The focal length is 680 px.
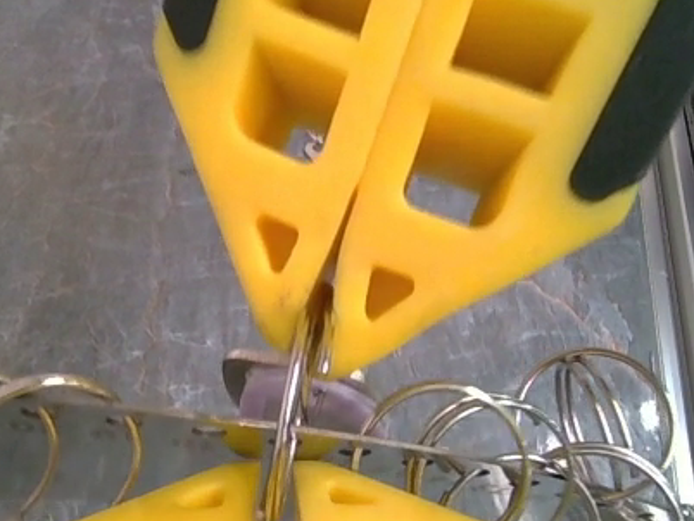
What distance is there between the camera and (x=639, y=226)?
358 mm

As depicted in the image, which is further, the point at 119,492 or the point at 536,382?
the point at 536,382

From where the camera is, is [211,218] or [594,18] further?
[211,218]

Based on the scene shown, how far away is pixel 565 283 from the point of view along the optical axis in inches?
13.05

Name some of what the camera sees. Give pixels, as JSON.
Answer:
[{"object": "keyring", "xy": [278, 433]}]

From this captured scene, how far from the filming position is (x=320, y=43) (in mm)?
67

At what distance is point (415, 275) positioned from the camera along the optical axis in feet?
0.238

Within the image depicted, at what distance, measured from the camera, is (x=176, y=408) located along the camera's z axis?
10.72 inches

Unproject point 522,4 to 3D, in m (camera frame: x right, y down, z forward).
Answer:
(0.016, -0.024, 0.064)

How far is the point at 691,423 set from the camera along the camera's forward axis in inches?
11.87

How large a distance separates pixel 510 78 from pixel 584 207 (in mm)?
18

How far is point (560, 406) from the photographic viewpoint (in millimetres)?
293

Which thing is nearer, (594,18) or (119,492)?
(594,18)

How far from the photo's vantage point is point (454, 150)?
77 mm

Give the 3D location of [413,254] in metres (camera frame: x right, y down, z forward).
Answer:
(0.007, -0.001, 0.072)

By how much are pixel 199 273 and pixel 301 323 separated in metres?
0.242

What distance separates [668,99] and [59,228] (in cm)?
30.0

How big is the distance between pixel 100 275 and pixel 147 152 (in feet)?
0.253
